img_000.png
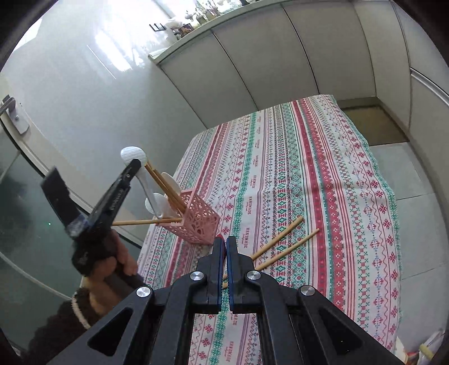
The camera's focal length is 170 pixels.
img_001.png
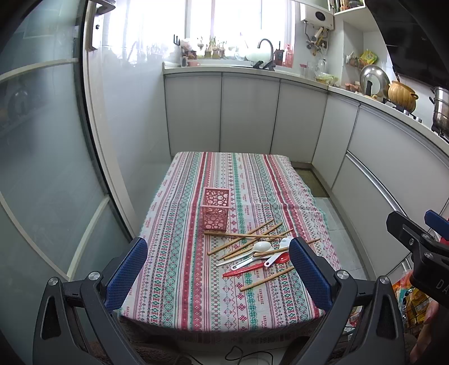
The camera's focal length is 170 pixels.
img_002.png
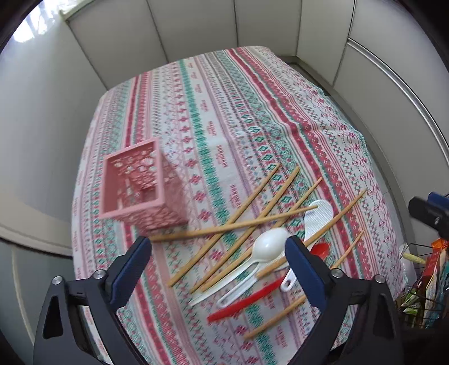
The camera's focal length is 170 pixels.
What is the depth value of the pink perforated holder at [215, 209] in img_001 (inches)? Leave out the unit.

17.6

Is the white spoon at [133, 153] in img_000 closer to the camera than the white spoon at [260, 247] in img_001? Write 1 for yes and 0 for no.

1

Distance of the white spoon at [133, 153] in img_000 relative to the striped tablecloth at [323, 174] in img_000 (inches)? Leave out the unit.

13.9

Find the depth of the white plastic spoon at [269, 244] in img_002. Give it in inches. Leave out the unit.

8.0

